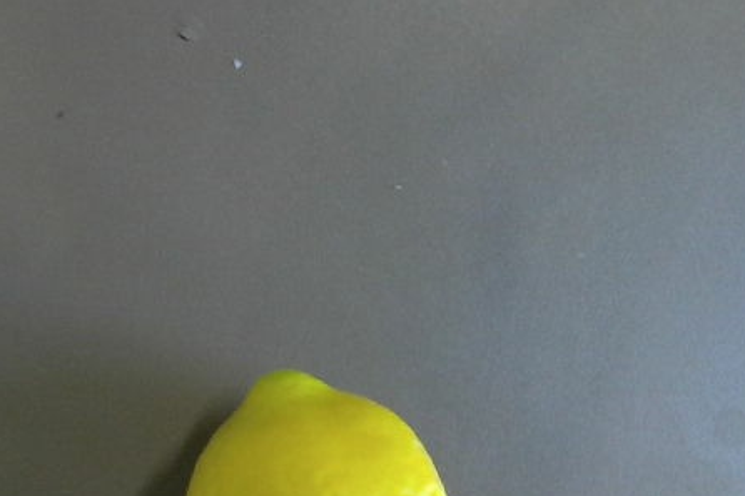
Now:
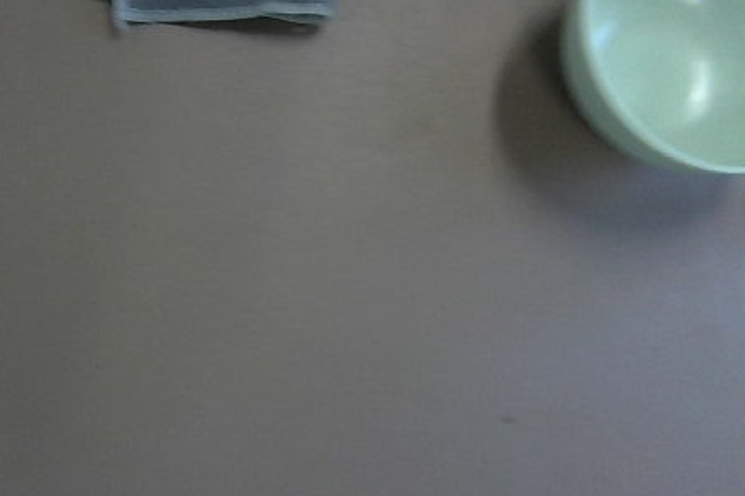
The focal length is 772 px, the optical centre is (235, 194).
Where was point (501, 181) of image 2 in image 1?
out of view
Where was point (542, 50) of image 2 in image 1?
out of view
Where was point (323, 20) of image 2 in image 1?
out of view
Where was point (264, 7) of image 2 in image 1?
out of view
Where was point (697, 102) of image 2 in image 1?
out of view
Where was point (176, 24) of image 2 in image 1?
out of view
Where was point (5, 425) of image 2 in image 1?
out of view
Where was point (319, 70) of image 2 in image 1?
out of view
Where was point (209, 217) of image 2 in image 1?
out of view
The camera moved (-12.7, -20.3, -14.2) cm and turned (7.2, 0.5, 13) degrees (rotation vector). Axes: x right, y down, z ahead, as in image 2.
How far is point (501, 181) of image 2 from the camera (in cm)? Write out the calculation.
Match in image 1: out of view, so can't triangulate
Depth ~ 38.5 cm
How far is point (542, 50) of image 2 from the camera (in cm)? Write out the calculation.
Match in image 1: out of view, so can't triangulate
Depth ~ 40.1 cm
